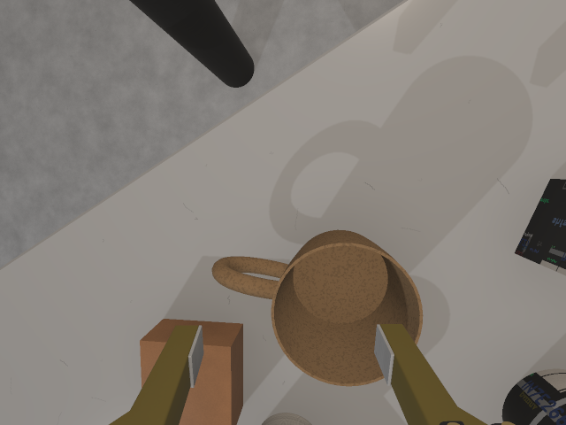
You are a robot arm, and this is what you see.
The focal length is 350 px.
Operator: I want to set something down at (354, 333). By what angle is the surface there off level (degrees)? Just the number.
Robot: 85
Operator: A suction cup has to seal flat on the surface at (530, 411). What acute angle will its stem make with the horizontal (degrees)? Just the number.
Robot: 6
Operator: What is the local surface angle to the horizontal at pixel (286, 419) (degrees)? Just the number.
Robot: 87
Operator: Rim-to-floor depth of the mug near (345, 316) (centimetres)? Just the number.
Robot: 6
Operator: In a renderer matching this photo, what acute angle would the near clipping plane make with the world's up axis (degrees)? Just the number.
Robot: 80
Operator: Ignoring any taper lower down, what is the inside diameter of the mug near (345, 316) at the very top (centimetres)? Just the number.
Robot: 7
